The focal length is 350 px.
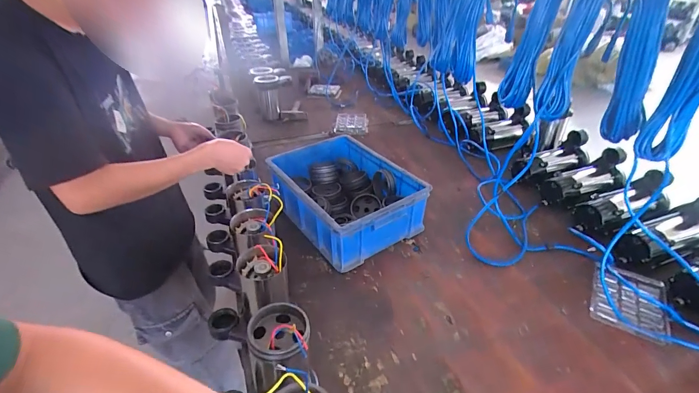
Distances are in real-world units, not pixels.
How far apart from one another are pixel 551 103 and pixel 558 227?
0.370 metres

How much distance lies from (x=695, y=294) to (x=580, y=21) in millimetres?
628

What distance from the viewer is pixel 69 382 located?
0.311 m

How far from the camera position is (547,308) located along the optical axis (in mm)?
770

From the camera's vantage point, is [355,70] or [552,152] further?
[355,70]

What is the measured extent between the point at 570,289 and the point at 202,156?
2.893 feet

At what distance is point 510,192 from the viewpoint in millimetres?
1101

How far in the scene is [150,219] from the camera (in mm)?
818

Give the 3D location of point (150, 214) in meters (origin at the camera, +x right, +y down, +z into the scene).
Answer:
(-0.462, 0.041, 0.815)

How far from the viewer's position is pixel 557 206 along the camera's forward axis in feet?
3.420

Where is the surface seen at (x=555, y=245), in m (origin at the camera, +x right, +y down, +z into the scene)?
(0.546, 0.130, 0.931)

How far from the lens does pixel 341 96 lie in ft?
6.551

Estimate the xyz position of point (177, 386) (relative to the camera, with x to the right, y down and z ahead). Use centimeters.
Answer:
(-15.9, 17.6, 32.4)

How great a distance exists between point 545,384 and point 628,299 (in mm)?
319

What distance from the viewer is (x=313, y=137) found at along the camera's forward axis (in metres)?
1.416

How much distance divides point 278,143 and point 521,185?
907 millimetres

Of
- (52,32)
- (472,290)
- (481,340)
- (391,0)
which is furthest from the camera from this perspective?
(391,0)

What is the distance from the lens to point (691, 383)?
65.2 cm

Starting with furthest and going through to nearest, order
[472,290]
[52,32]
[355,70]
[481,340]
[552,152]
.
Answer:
1. [355,70]
2. [552,152]
3. [472,290]
4. [481,340]
5. [52,32]

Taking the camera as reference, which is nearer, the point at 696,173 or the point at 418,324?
the point at 418,324

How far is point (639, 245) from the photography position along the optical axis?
857 mm

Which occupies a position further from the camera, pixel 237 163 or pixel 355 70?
pixel 355 70

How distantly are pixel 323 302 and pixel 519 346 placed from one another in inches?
16.29
